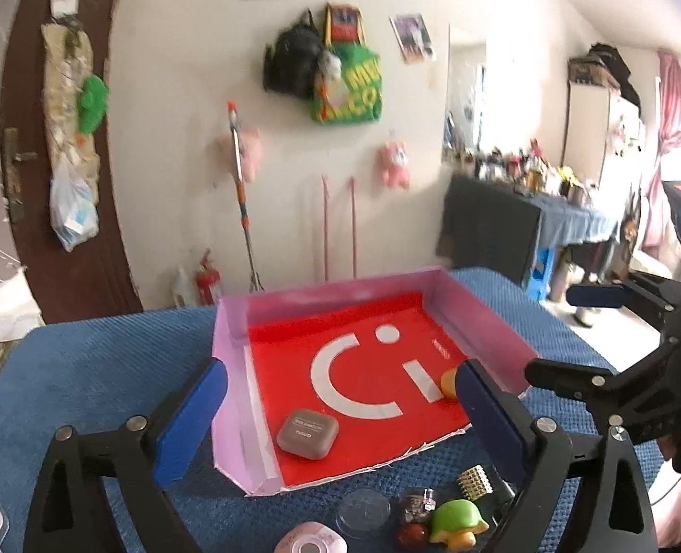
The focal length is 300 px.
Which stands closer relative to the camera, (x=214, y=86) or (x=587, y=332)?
(x=214, y=86)

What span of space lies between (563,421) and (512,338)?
13.0 centimetres

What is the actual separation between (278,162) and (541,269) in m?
1.625

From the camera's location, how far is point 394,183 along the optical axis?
1424 mm

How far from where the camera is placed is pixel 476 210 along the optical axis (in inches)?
56.28

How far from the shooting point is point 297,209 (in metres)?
1.427

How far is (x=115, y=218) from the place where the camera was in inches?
43.55

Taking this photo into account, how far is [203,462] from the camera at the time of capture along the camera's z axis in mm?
215

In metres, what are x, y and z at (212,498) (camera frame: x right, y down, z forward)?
(-0.110, 0.192, 0.184)

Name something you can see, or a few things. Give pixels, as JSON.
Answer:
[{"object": "blue tabletop", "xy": [79, 371]}]

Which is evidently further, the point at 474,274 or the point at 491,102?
the point at 491,102

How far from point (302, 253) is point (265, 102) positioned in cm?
79.6

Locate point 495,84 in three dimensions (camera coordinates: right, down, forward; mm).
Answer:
(987, -1224, 1392)

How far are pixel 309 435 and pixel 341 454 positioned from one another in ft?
0.120

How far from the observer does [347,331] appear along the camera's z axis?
1.294ft

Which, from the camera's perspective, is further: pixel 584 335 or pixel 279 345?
pixel 584 335

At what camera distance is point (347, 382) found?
0.321m

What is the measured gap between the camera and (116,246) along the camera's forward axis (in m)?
1.127
